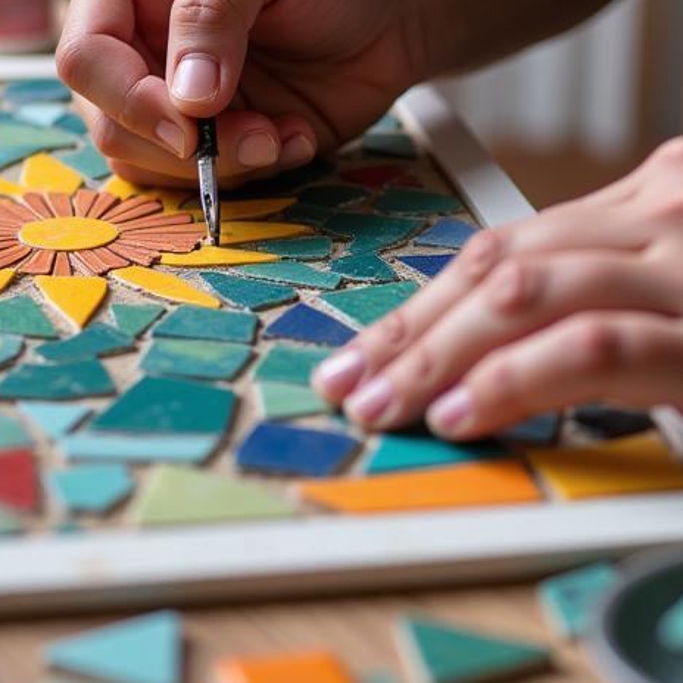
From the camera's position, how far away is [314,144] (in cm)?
83

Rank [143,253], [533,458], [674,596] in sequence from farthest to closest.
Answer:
[143,253], [533,458], [674,596]

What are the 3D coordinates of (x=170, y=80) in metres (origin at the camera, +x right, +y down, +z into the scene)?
(-0.07, -0.11, 0.77)

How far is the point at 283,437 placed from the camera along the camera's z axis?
58cm

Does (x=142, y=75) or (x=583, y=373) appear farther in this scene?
(x=142, y=75)

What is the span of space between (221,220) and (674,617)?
342 mm

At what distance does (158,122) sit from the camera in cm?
77

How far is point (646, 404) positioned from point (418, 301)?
83 millimetres

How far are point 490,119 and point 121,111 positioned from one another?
1.96 m

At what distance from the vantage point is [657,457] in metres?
0.58

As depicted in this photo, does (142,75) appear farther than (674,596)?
Yes

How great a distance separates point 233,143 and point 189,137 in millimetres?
22

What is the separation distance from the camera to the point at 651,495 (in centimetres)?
56

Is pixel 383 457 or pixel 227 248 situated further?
pixel 227 248

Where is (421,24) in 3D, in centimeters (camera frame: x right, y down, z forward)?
(4, -16, 91)

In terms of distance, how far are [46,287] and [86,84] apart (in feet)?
0.45

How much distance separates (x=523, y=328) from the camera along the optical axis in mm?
580

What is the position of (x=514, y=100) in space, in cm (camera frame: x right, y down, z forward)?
(25, -35, 268)

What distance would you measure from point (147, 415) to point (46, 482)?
53 mm

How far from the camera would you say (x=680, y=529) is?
54 centimetres

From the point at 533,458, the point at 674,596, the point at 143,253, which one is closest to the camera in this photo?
the point at 674,596

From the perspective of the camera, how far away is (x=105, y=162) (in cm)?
83

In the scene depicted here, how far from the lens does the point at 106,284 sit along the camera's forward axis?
2.26ft
